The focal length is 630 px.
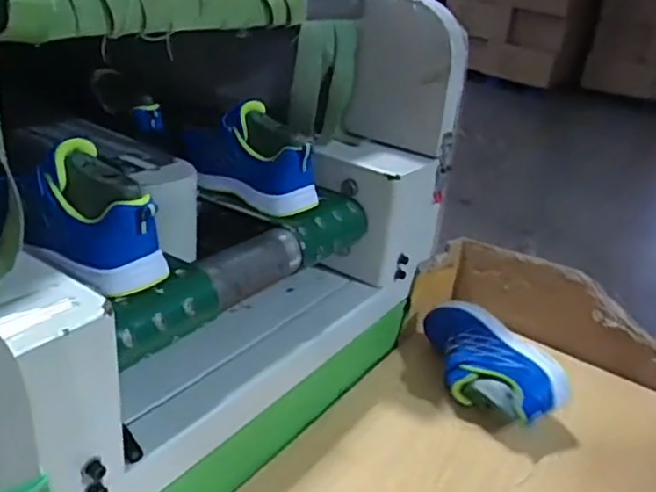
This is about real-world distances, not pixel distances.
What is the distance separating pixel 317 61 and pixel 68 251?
416 mm

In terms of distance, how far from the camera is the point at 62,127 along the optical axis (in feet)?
2.768

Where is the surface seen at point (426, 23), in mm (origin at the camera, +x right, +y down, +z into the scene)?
(127, -288, 814)

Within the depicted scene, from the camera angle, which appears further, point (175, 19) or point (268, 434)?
point (268, 434)

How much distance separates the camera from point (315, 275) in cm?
91.7

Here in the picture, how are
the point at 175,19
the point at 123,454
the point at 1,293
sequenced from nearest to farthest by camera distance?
1. the point at 1,293
2. the point at 123,454
3. the point at 175,19

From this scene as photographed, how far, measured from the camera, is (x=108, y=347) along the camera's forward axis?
48.1 centimetres

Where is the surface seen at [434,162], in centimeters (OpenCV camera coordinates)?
(14.7, -11.6, 87.2)

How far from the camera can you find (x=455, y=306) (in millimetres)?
943

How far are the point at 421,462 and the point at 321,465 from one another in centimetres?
11.9

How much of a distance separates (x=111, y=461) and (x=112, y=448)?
0.011m

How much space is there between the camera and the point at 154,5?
1.888 feet

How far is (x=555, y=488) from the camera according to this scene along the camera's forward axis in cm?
75.0

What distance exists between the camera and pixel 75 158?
0.580 meters

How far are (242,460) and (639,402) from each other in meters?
0.548

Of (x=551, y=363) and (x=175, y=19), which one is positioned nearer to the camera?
(x=175, y=19)

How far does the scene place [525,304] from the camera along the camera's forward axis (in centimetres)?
105.1

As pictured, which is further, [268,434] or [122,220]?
[268,434]

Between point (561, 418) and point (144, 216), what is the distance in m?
0.620

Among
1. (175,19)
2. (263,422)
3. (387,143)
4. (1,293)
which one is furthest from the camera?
(387,143)

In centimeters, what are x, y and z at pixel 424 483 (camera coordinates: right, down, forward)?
(11.2, 27.4, 72.6)

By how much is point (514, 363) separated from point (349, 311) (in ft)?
0.762

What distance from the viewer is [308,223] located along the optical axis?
76.9 cm
